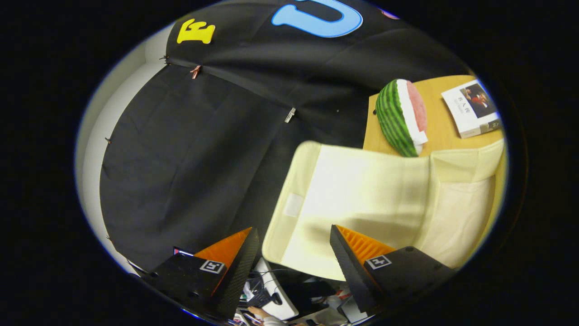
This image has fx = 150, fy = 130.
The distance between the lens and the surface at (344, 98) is 27.8 inches.
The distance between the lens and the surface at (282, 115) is 33.3 inches.
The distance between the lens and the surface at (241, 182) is 28.9 inches.
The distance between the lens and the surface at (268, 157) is 31.4 inches.
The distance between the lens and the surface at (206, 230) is 25.1 inches.
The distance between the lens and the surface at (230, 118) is 28.9 inches.
